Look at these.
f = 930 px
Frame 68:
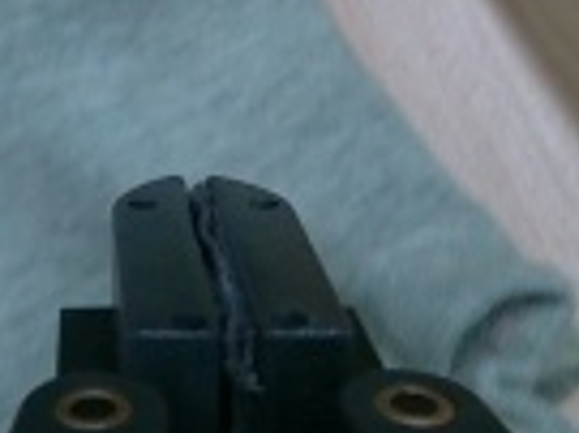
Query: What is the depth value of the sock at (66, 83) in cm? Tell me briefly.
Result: About 11.8 centimetres from the camera.
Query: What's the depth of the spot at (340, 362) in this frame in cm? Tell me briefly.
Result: Somewhere near 6.4 centimetres.
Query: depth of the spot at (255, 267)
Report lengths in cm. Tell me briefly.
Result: 7.1 centimetres or so.
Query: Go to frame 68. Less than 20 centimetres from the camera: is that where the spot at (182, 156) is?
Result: Yes
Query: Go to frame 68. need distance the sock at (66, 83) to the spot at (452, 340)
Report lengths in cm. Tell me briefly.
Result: Looks like 5.7 centimetres.
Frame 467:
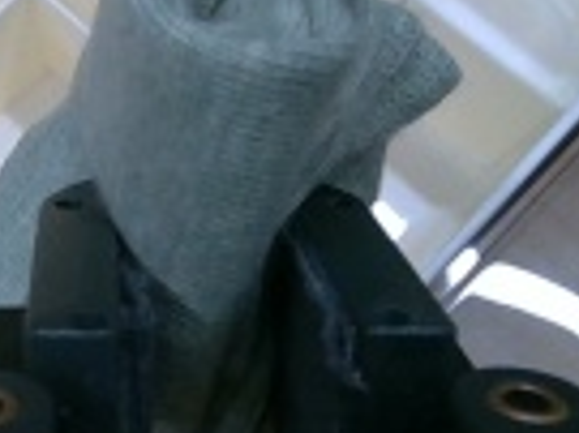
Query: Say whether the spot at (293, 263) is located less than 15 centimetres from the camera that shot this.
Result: Yes
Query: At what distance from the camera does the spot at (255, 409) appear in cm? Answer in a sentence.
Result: That's 10.2 centimetres.
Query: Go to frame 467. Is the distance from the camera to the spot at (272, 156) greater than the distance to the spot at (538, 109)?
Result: No
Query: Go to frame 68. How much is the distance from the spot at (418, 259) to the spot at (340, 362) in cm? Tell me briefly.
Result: approx 5.2 centimetres
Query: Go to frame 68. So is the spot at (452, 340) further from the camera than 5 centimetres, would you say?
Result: Yes
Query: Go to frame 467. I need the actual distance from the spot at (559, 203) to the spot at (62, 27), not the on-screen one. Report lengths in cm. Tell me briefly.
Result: Around 14.6 centimetres.
